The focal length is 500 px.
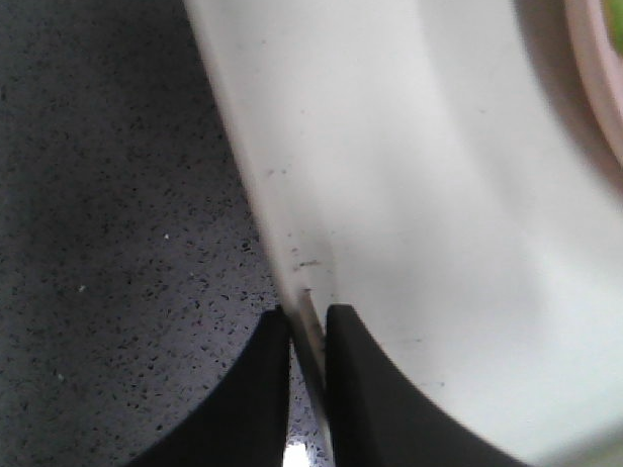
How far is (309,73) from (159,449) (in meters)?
0.101

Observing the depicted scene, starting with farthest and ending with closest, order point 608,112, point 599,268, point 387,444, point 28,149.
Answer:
point 28,149, point 599,268, point 608,112, point 387,444

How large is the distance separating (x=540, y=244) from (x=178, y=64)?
6.92 inches

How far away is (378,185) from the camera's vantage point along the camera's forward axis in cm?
13.8

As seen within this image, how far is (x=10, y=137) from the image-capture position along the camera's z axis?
221 mm

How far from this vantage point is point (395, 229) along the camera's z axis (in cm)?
14.0

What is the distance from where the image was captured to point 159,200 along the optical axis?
0.229 metres

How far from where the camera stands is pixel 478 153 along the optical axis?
0.469ft

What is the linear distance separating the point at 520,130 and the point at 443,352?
6.7cm

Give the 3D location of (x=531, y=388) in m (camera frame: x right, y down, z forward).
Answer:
(0.063, 0.045, 0.148)

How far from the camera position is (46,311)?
0.726 feet

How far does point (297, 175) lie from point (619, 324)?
0.105 metres

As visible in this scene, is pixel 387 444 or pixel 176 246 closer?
pixel 387 444

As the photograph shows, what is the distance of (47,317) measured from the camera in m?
0.221

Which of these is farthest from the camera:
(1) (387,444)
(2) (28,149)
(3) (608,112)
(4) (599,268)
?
(2) (28,149)

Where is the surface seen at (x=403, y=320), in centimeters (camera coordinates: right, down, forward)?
(2.5, 2.4, 14.1)

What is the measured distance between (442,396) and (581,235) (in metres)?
0.062

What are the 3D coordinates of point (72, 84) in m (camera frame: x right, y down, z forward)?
(-0.109, -0.068, 0.225)

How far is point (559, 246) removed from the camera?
14.9 centimetres

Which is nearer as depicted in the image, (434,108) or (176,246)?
(434,108)

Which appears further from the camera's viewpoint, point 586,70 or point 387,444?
point 586,70

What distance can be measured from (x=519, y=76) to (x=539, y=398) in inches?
3.65

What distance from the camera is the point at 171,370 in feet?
0.749
